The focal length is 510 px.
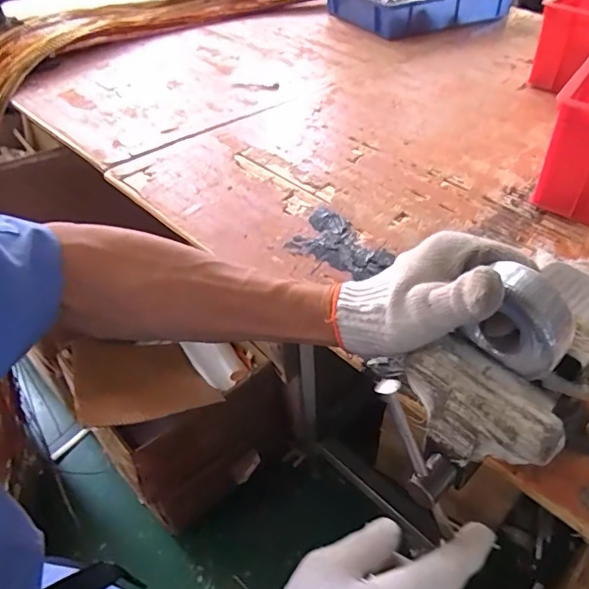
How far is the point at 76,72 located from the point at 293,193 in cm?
58.9

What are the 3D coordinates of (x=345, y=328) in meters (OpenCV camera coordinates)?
(0.037, 0.024, 0.351)

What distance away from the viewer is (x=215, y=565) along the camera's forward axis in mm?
1077

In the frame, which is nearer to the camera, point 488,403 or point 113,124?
point 488,403

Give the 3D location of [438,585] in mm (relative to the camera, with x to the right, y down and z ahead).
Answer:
(90, 182, 303)

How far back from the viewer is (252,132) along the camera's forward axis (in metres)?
0.830

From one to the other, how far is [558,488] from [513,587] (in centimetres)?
62.4

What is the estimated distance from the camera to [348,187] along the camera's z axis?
70.0 centimetres

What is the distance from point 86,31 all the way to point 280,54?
0.414 m

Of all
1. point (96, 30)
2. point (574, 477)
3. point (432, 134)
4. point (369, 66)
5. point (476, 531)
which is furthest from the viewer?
point (96, 30)

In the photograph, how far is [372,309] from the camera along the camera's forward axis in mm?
337

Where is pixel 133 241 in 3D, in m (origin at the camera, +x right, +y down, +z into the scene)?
(-0.118, -0.039, 0.397)

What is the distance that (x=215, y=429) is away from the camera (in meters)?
1.051

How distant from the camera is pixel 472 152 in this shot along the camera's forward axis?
2.510 ft

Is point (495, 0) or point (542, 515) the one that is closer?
point (542, 515)

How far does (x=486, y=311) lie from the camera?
0.887ft

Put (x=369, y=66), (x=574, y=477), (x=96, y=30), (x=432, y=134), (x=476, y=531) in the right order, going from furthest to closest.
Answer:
(x=96, y=30) > (x=369, y=66) > (x=432, y=134) > (x=574, y=477) > (x=476, y=531)

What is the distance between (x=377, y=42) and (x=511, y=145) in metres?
0.553

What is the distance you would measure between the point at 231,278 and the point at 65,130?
60.6cm

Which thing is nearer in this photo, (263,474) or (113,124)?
(113,124)

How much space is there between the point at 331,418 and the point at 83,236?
0.801 m

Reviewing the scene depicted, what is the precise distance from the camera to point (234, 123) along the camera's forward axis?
0.852m

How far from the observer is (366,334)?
34.2cm
